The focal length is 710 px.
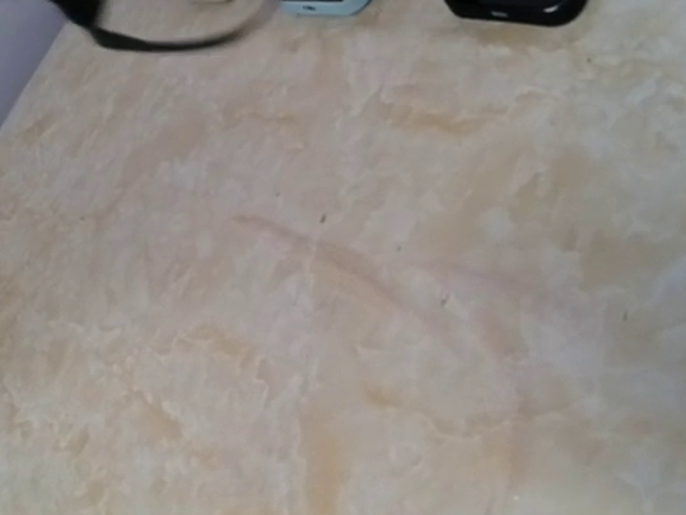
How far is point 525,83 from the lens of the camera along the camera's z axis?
1.019 ft

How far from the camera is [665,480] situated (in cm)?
21.2

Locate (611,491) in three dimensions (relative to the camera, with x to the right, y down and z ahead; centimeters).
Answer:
(8.8, 7.6, 22.0)

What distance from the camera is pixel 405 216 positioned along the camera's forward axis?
0.318 m

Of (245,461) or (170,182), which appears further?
(170,182)

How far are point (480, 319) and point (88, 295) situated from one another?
0.272 metres

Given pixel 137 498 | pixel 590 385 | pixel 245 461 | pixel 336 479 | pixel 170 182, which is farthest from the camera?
pixel 170 182

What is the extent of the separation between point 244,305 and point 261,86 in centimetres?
14.7

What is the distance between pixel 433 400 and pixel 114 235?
10.47 inches

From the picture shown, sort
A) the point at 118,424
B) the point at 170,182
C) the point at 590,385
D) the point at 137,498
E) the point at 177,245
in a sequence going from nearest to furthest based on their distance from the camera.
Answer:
the point at 590,385 → the point at 137,498 → the point at 118,424 → the point at 177,245 → the point at 170,182

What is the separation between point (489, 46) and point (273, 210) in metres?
0.137

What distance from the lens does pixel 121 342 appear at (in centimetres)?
39.9

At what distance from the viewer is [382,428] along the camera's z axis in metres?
0.279

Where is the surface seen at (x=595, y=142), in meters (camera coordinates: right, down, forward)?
(0.102, -0.046, 0.278)

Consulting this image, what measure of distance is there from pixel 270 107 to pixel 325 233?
0.107 metres

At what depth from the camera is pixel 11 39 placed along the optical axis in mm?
672

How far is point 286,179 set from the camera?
14.78 inches

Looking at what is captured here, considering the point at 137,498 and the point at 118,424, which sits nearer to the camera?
the point at 137,498

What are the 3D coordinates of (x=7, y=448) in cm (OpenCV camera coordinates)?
(-21.6, 12.4, 42.4)

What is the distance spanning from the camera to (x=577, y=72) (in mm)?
297

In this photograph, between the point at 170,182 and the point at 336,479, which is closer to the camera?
the point at 336,479

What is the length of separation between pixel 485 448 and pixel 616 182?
0.112 m

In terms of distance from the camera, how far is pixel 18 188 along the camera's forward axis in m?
0.575
